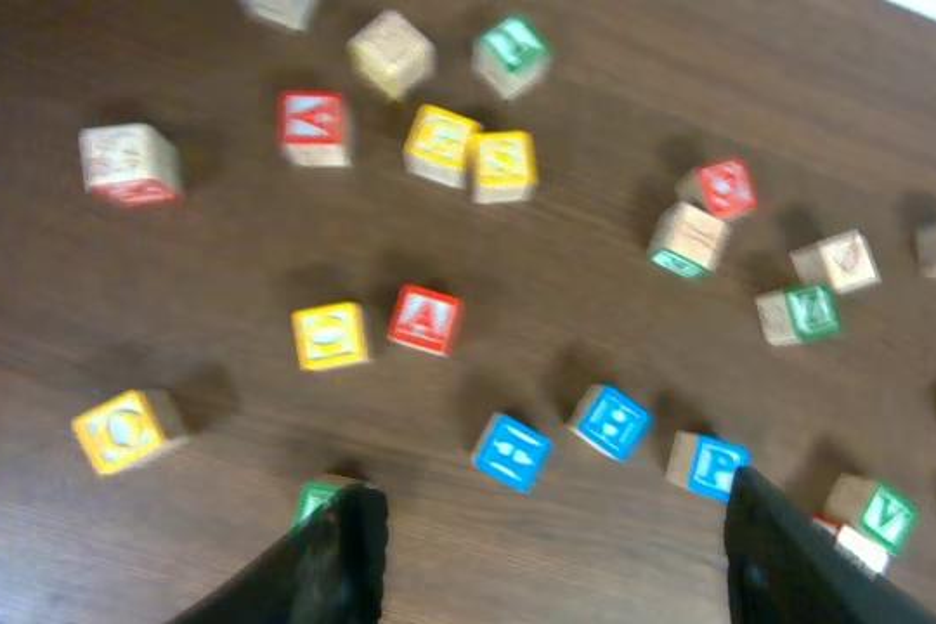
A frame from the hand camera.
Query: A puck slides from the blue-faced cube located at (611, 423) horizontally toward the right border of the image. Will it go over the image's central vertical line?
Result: no
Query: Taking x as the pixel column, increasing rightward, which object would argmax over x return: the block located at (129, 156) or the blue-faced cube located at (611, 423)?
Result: the blue-faced cube
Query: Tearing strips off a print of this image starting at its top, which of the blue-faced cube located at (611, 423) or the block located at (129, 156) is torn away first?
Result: the block
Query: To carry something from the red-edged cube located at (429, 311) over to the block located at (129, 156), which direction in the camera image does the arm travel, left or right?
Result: left
